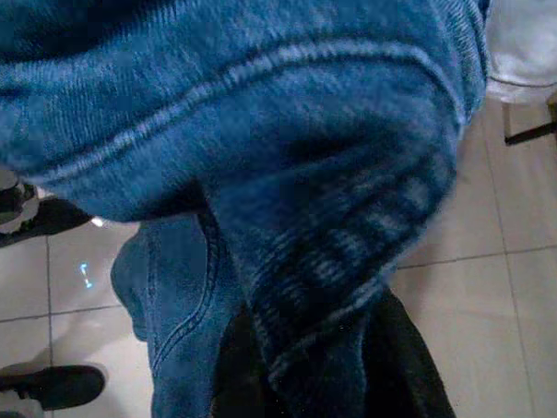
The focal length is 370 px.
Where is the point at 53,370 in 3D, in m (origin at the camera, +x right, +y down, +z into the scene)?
(-0.367, 0.263, 0.596)

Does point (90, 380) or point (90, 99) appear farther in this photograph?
point (90, 380)

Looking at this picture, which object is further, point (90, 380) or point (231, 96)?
point (90, 380)

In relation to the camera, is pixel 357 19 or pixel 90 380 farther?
pixel 90 380

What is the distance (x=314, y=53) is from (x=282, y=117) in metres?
0.011

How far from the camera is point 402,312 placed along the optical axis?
6.8cm

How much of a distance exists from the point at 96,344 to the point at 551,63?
0.692m

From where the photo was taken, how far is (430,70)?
0.067 metres

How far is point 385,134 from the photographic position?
0.209 feet

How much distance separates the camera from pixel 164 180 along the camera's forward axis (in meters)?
0.069

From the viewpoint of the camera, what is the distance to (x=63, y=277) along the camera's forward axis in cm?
61.6

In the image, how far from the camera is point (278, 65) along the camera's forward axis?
0.200ft

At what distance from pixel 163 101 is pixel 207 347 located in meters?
0.088

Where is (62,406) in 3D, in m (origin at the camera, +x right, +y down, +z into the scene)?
(-0.347, 0.316, 0.587)

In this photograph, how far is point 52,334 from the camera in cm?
60.7

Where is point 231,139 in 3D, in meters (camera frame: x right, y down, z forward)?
(-0.008, -0.012, 0.064)

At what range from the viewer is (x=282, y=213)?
62 millimetres

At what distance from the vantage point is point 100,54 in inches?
2.61

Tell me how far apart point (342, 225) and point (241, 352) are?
0.028 metres

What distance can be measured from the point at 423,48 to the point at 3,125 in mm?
77

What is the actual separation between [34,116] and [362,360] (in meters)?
0.071
